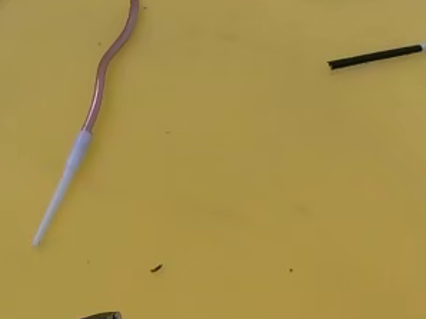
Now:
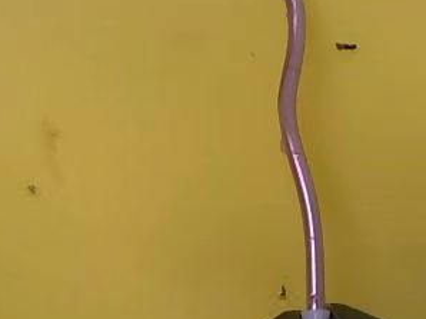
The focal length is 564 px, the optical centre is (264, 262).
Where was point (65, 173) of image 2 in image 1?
out of view
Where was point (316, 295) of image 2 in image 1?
out of view
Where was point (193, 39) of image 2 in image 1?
[51, 244]
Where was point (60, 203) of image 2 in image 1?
out of view
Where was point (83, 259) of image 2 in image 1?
out of view
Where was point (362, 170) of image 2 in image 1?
out of view
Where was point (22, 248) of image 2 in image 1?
out of view
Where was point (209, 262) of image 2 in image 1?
out of view
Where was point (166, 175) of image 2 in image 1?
out of view
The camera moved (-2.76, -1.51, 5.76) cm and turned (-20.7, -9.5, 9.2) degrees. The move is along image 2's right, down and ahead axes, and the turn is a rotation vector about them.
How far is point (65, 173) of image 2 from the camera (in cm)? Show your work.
Match in image 1: out of view, so can't triangulate
Estimated depth ≈ 11.2 cm
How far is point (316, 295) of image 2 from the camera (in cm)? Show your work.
Match in image 1: out of view, so can't triangulate
Estimated depth ≈ 10.3 cm
